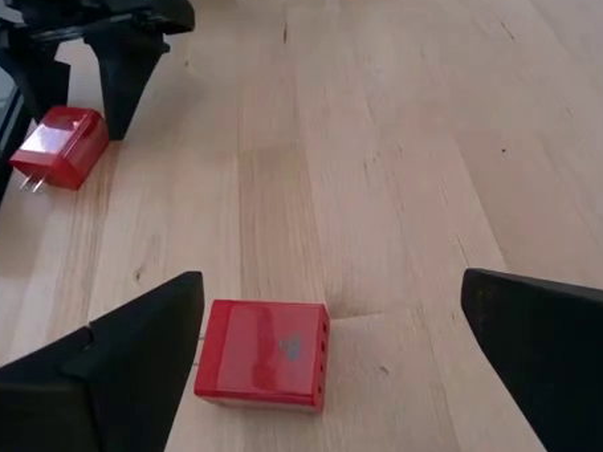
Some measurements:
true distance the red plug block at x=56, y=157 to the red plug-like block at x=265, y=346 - 8.2 inches
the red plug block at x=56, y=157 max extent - 2.8 inches
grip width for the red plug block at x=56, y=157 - 1.9 inches
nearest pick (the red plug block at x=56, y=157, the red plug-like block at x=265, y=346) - the red plug-like block
